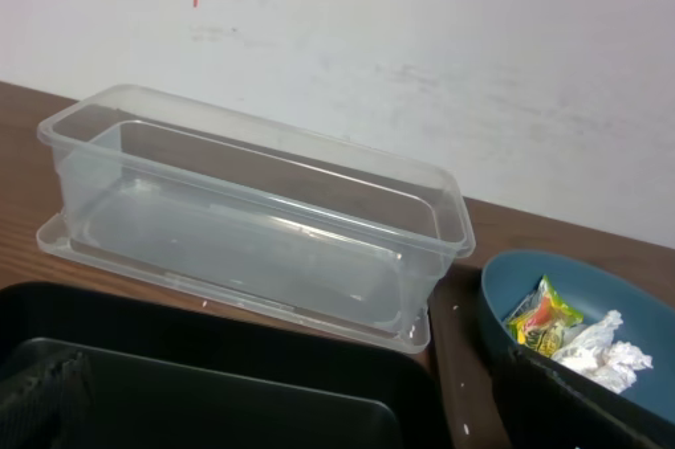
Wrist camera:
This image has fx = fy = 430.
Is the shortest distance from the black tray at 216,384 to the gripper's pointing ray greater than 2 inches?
yes
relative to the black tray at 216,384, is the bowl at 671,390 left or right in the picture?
right
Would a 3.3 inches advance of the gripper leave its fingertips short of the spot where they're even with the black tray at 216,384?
yes
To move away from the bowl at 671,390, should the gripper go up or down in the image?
up
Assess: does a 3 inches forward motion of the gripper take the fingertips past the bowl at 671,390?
no
